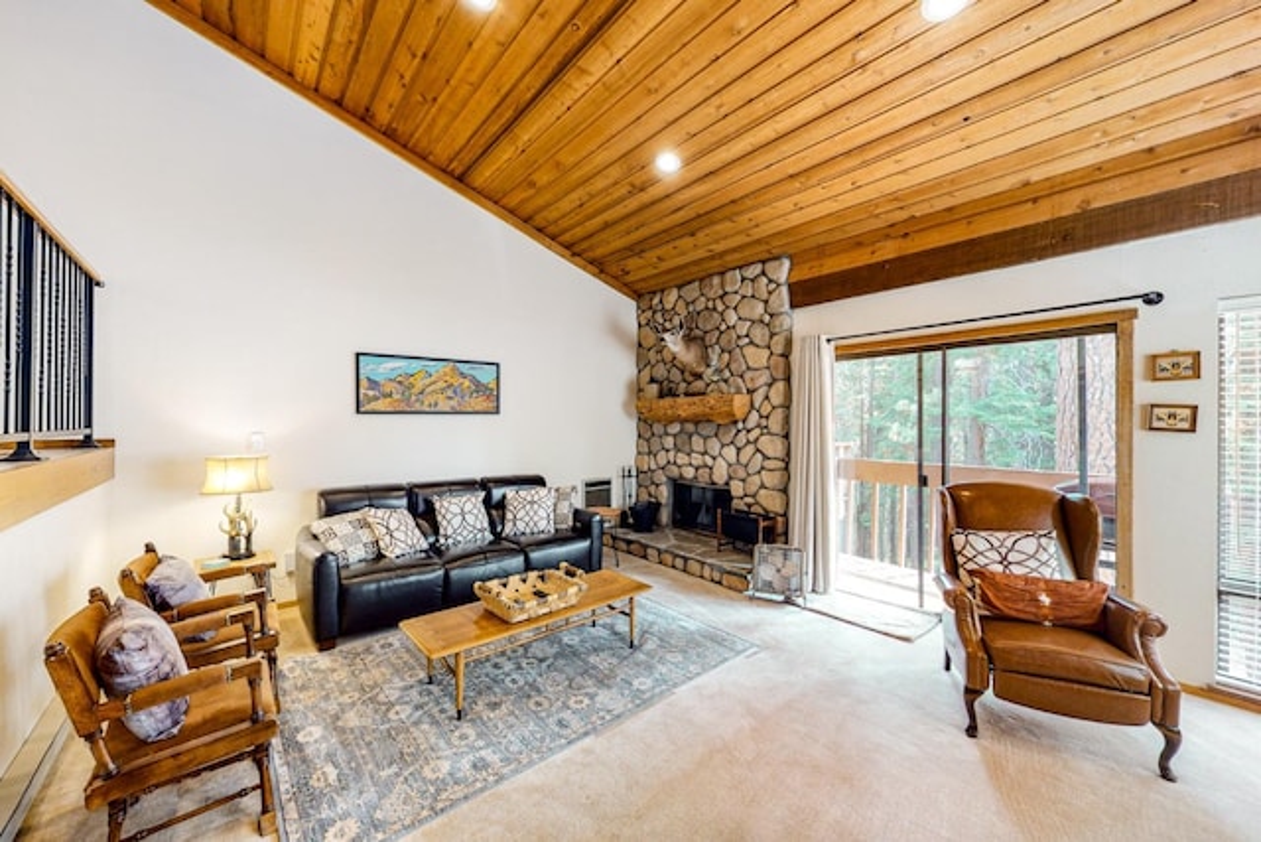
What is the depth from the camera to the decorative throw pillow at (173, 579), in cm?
234.4
